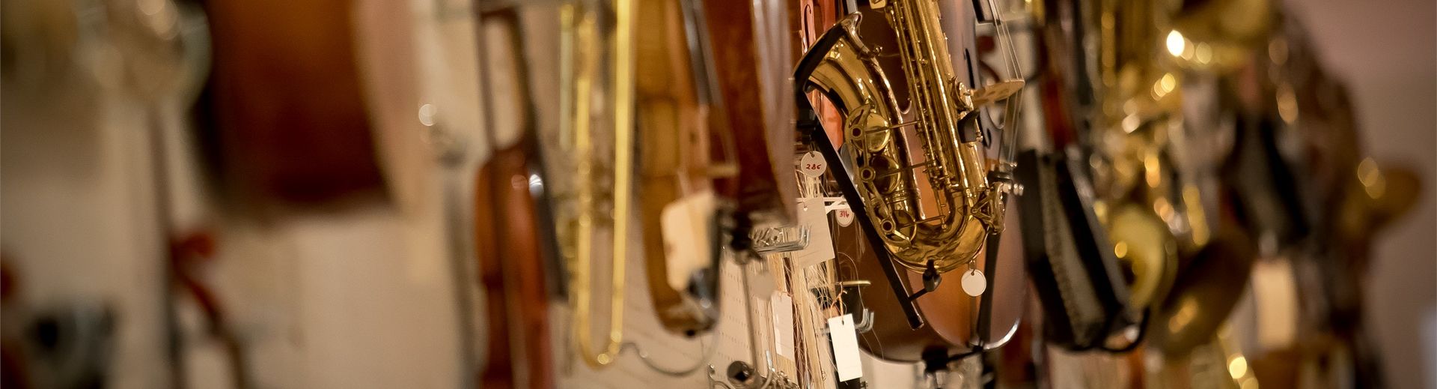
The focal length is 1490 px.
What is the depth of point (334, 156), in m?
1.006
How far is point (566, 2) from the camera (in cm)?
130.1
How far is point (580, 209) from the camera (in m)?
1.317
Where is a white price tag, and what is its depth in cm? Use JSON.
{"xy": [687, 237], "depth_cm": 138.3}
